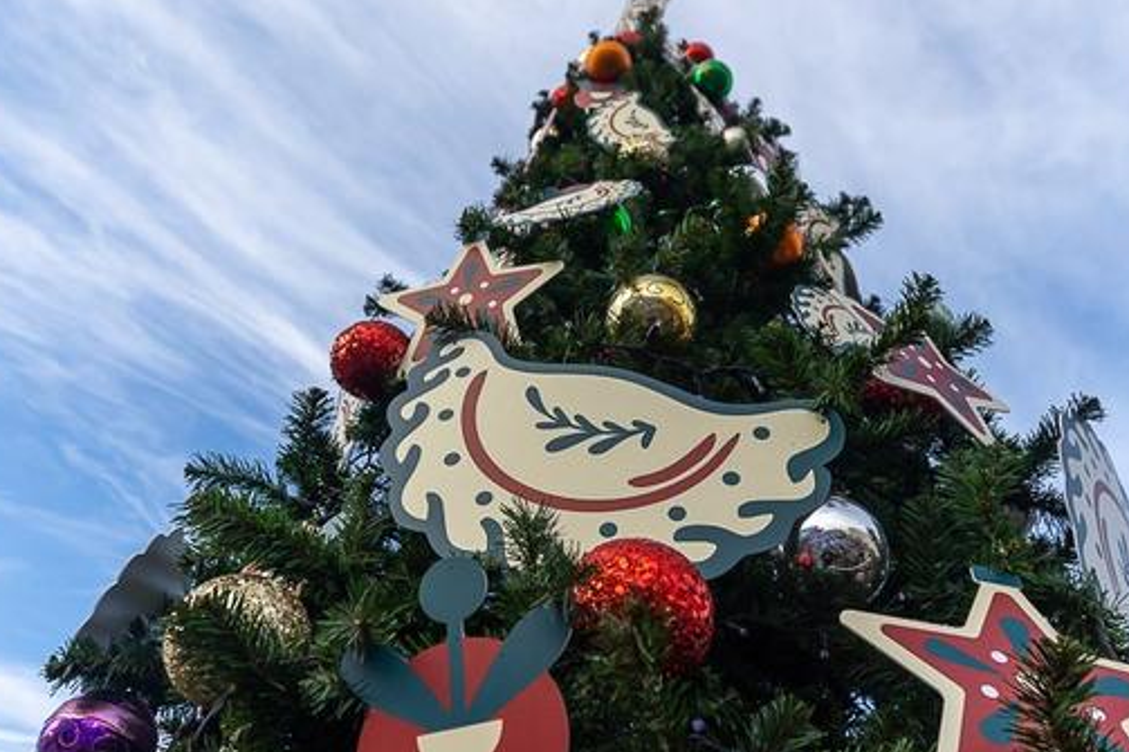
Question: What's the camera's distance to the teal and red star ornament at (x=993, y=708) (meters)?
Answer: ~1.22 meters

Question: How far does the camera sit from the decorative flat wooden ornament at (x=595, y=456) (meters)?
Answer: ~1.73 meters

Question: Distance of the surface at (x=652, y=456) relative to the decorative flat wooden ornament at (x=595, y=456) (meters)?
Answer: ~0.08 meters

